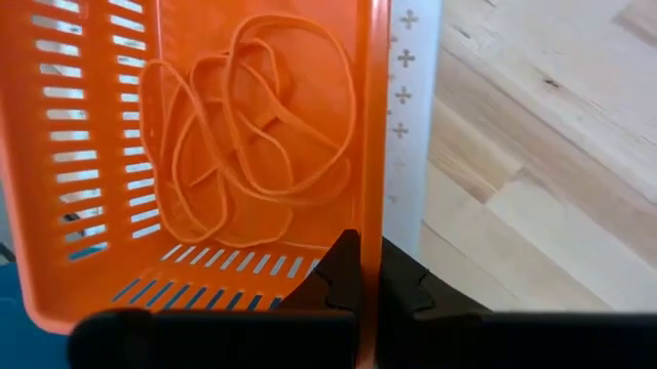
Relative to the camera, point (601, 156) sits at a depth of 252 millimetres.
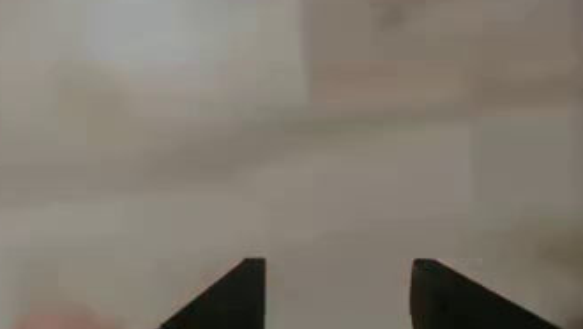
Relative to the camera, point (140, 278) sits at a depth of 193 millimetres.
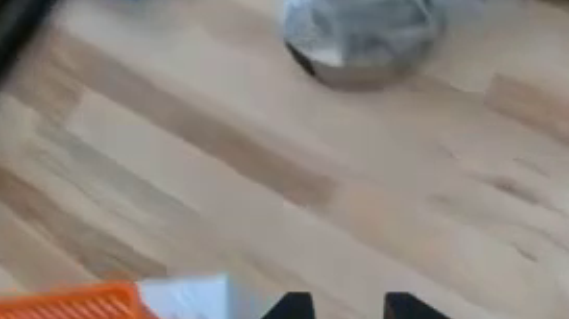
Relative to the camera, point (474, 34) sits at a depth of 511 millimetres.
